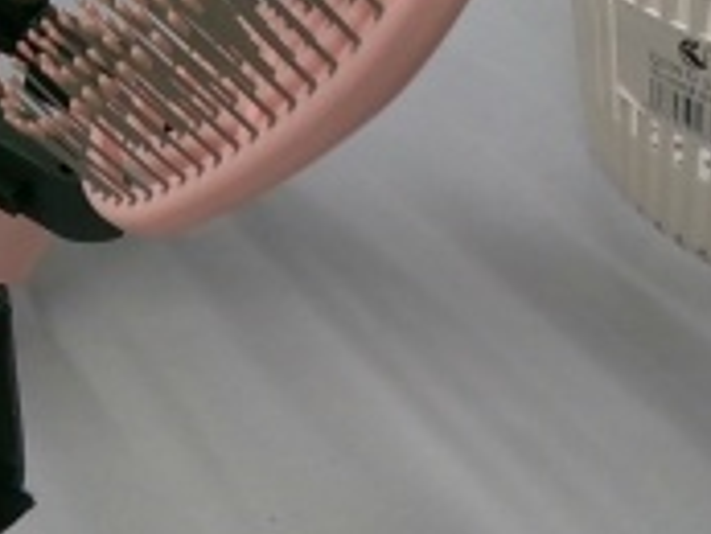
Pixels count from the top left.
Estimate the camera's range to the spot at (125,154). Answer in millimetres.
Maybe 151 millimetres.
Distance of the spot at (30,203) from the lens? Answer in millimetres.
It's 185 millimetres away.
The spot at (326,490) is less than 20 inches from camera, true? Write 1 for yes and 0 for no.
1
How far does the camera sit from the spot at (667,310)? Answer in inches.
Its depth is about 9.1 inches.
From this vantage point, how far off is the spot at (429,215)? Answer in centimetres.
That's 27.4 centimetres.
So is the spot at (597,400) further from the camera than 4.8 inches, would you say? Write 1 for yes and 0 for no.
1
